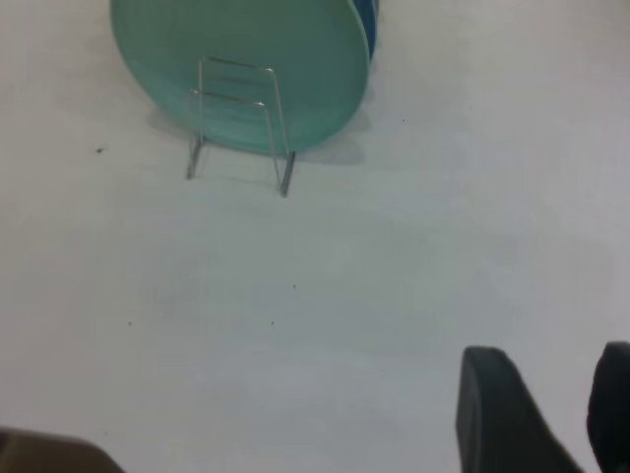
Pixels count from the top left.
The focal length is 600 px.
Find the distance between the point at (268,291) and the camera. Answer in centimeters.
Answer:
47.2 centimeters
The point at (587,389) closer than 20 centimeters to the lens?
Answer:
nope
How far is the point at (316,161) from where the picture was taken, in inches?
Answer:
21.4 inches
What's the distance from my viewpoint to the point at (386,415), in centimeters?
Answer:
42.4 centimeters
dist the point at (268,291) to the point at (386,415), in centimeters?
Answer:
12.9 centimeters
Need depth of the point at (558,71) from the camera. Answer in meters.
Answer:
0.612 meters
